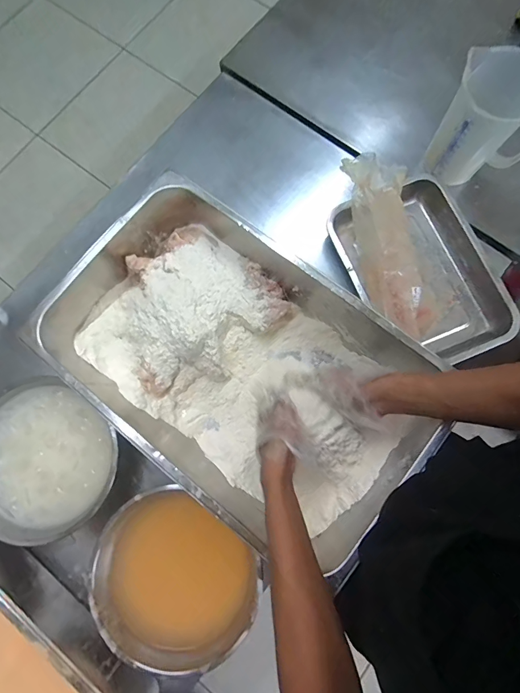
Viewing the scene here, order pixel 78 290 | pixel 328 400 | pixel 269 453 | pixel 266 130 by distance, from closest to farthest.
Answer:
pixel 269 453 < pixel 328 400 < pixel 78 290 < pixel 266 130

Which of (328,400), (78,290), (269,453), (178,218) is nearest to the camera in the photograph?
(269,453)

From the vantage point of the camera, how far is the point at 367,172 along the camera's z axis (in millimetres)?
580

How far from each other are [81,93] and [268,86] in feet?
4.896

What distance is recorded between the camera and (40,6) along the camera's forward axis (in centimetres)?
195.1

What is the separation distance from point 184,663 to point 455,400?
1.568 ft

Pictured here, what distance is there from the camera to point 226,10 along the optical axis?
1.998 meters

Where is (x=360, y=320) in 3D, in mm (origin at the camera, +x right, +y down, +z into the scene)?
(138, -35, 515)

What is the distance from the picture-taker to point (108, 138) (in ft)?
5.633

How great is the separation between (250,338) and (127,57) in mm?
1940

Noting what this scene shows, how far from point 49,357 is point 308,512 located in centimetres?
43.7

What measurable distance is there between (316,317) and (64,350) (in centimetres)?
38.9

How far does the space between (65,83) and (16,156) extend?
0.456 metres

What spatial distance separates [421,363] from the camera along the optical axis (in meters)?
0.487

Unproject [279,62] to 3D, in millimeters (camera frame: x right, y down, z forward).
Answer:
(39, -575, 761)

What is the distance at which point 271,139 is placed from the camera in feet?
2.328

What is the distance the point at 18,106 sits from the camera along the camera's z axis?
1.799m

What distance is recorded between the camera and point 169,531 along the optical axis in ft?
1.745

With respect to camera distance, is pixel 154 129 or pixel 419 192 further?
pixel 154 129

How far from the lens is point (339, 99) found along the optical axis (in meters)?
0.739

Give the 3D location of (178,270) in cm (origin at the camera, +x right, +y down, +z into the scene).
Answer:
(-12.7, -11.9, 58.9)

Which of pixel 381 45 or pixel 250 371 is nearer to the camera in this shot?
pixel 250 371

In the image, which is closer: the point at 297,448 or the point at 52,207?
the point at 297,448
